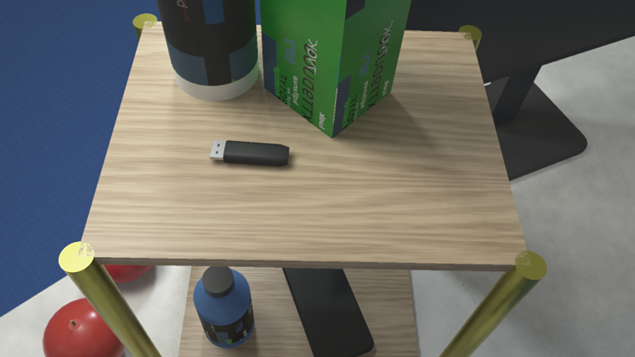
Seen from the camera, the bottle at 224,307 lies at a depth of 52 cm.
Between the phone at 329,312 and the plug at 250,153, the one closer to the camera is the plug.
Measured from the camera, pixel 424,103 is 39 cm away.
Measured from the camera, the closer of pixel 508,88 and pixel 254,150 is pixel 254,150.
